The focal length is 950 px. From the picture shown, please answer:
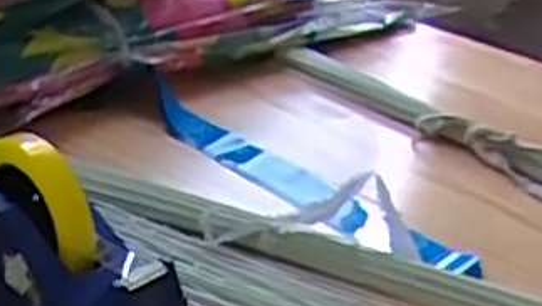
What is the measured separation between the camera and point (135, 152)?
0.870 m

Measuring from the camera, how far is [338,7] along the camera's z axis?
111.4cm

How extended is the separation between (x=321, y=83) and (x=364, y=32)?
0.121 meters

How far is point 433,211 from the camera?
84.2 centimetres

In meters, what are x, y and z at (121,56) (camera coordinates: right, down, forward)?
(-0.149, -0.096, 0.956)

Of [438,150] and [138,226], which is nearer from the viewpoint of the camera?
[138,226]

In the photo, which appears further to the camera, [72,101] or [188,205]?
[72,101]

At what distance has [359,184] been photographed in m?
0.796

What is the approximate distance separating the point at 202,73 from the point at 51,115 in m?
0.175

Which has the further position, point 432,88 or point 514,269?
point 432,88

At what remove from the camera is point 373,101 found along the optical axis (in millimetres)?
980

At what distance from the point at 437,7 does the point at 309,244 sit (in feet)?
1.585

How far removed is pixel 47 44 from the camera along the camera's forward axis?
879mm

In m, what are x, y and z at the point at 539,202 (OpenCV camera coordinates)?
(0.238, 0.044, 0.850)

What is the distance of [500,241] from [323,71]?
294mm

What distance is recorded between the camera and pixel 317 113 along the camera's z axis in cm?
97.3

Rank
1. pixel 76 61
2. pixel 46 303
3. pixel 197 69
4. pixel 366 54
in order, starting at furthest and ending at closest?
pixel 366 54
pixel 197 69
pixel 76 61
pixel 46 303

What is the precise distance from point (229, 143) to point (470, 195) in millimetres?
225

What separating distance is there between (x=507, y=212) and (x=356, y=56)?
33.2 centimetres

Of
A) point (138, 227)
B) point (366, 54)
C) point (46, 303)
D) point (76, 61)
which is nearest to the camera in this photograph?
point (46, 303)

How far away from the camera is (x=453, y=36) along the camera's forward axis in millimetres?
1108

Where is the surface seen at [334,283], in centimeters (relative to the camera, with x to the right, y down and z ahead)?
(4.9, 9.9, 72.6)

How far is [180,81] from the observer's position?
100.4 cm
